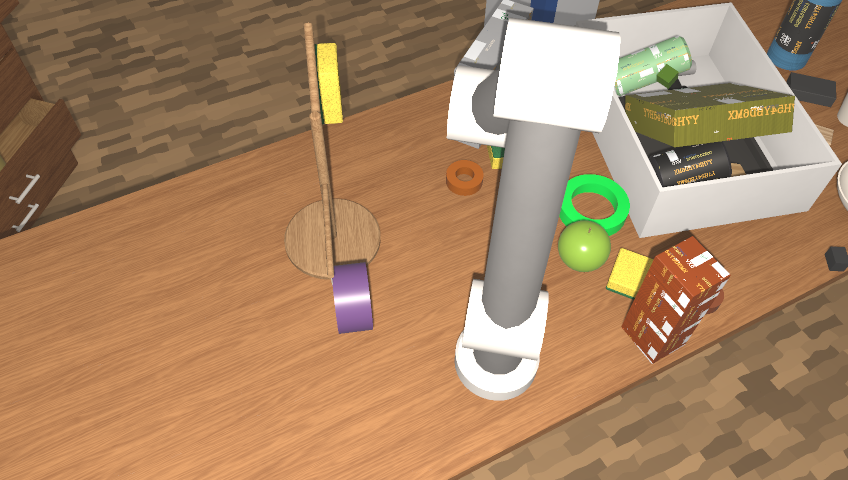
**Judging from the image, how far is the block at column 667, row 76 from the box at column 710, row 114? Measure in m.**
Around 0.187 m, point to point.

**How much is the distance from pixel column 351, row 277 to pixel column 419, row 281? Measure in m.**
I get 0.173 m.

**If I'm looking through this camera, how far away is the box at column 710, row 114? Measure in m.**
Roughly 1.127 m.

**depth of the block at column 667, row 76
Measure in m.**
About 1.288 m.

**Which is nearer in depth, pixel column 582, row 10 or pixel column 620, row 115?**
Looks like pixel column 620, row 115.

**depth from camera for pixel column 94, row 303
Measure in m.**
Somewhere near 1.127 m.

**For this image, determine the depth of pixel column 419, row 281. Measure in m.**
Roughly 1.159 m from the viewpoint.

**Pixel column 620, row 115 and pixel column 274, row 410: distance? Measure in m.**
It's about 0.710 m.

